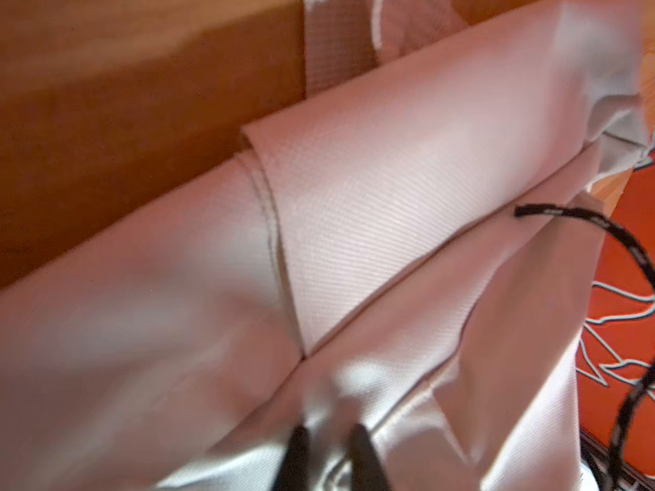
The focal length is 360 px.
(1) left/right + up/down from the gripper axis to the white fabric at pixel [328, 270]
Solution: 1 millimeter to the right; 43 millimeters up
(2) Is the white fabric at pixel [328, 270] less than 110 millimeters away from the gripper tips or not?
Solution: yes
